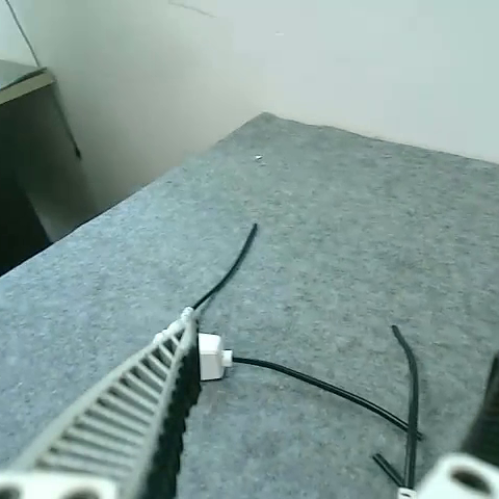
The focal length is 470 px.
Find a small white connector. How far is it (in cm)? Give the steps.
Location: (214, 359)
Opposite edges: (215, 335), (215, 378)
Size in the image = 378 - 335 = 43 px
Actual size ≈ 2.9 cm
Distance from the camera = focal length × actual size / size in the image = 470 × 2.9 / 43 = 31.7 cm
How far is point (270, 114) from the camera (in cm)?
65.7
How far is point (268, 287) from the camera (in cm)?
39.4
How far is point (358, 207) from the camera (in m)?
0.46
